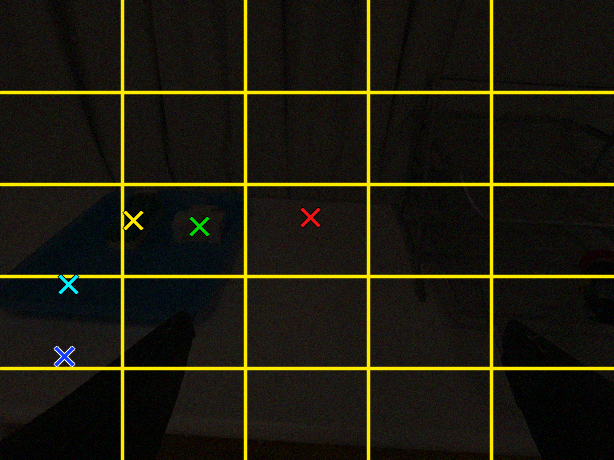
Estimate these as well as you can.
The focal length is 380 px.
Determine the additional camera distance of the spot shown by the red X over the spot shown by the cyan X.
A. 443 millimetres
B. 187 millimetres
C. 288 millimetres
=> B.
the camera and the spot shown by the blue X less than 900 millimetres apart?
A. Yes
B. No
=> A.
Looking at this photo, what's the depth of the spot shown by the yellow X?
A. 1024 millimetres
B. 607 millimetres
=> B.
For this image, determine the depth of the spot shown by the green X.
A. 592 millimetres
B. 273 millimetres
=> A.
